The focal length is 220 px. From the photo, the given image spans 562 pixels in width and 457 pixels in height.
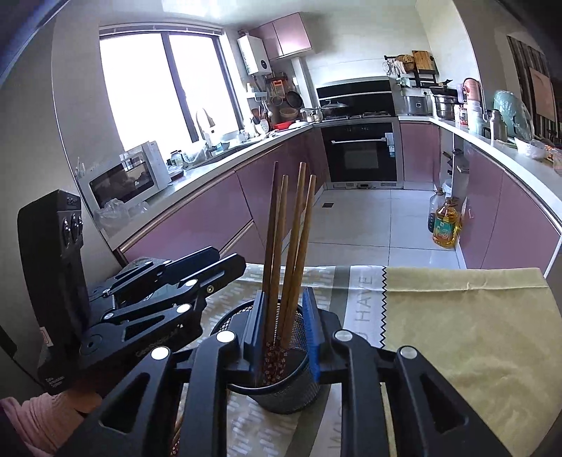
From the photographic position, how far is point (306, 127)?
6.198 feet

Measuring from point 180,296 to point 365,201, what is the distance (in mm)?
2150

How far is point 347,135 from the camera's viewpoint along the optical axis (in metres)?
1.962

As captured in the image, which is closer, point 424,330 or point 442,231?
point 424,330

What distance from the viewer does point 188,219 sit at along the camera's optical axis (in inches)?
33.36

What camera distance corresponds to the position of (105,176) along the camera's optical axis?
0.625 m

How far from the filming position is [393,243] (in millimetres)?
1426

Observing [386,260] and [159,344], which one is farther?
[386,260]

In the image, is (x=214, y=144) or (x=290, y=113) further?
(x=290, y=113)

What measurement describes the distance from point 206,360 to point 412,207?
2100 mm

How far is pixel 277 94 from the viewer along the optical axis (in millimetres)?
2227

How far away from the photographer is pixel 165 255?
0.753 meters

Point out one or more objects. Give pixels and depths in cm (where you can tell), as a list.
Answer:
- black metal-mesh holder [281,387]
- wrinkled cloth [457,334]: 17.3 cm

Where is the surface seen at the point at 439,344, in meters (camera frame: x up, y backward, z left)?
(-0.114, -0.175, -0.177)

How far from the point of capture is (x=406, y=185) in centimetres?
198.3

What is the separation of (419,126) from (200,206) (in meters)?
2.050

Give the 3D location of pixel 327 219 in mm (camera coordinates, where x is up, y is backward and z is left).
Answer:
(210, -1905, -406)

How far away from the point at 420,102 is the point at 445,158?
735mm
